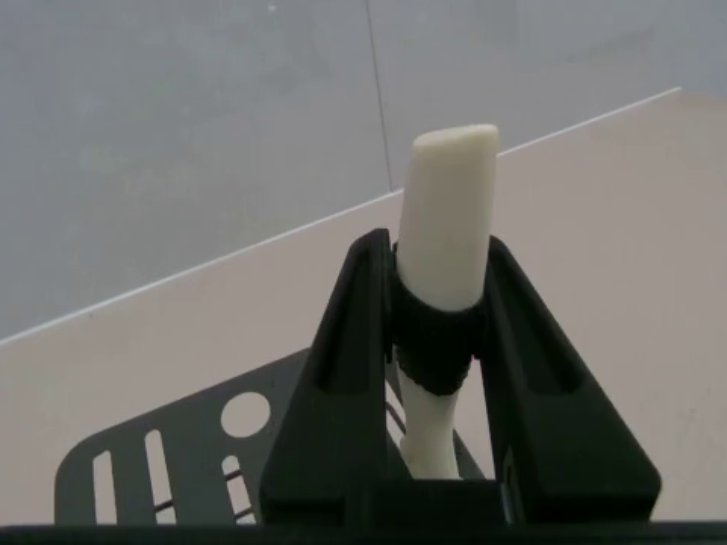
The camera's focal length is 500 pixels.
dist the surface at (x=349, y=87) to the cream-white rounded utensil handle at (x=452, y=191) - 42.1 cm
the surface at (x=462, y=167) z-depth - 7.4 cm
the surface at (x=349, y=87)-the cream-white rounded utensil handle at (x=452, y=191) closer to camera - the cream-white rounded utensil handle at (x=452, y=191)
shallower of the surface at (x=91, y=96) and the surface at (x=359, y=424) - the surface at (x=359, y=424)
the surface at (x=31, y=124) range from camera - 37.8 cm
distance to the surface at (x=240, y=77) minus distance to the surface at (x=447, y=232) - 34.3 cm
